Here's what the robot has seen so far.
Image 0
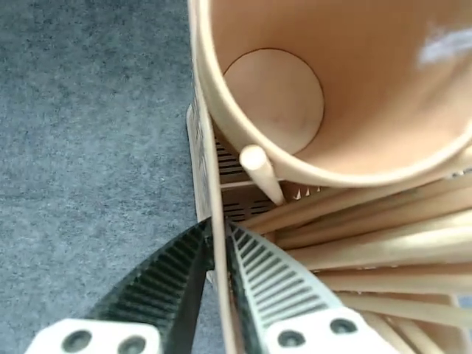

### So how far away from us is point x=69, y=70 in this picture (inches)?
10.1in

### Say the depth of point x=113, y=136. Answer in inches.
10.0in

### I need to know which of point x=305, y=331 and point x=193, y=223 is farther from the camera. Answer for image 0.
point x=193, y=223

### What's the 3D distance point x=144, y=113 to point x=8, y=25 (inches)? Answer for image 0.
5.0in

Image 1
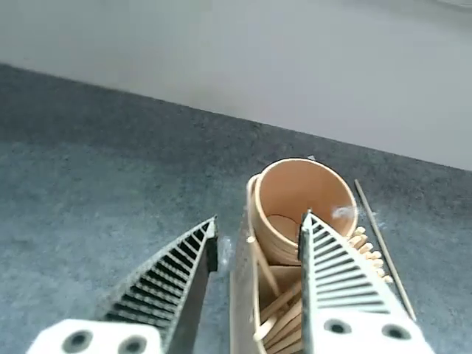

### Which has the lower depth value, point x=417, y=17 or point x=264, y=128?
point x=417, y=17

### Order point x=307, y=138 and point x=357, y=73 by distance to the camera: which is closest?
point x=357, y=73

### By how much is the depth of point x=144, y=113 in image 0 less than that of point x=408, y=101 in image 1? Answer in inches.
7.2in

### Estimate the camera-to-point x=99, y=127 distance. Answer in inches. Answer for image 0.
10.0in

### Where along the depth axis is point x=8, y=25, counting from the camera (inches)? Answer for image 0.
10.1in

